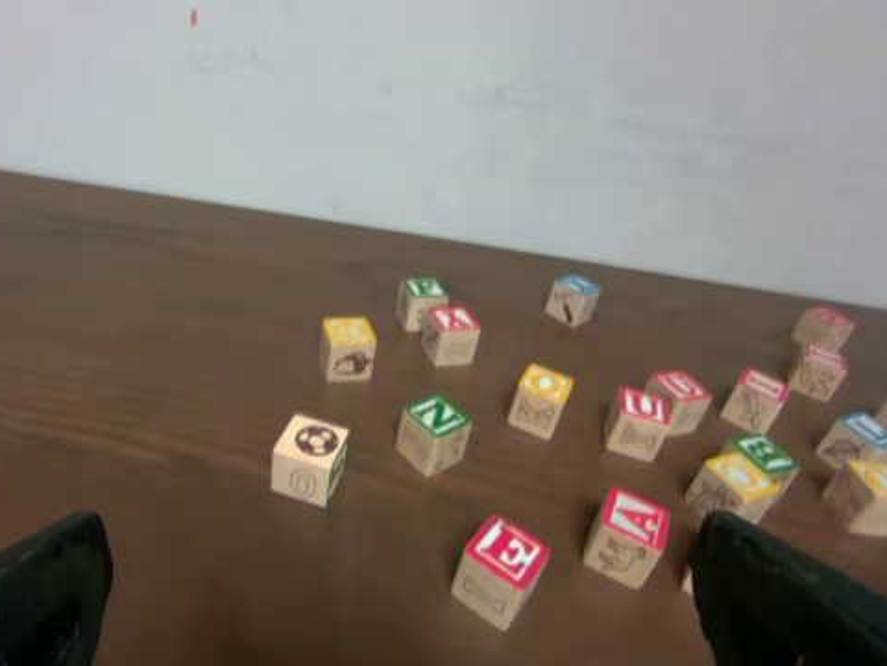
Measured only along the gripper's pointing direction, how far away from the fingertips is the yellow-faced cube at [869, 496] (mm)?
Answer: 190
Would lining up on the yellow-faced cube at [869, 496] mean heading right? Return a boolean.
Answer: true
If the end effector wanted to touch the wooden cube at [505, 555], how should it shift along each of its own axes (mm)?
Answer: 48 to the right, 129 down, 121 forward
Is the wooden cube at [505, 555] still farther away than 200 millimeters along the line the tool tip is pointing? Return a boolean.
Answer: false
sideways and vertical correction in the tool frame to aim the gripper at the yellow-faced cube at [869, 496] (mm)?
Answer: 267 to the right, 157 down
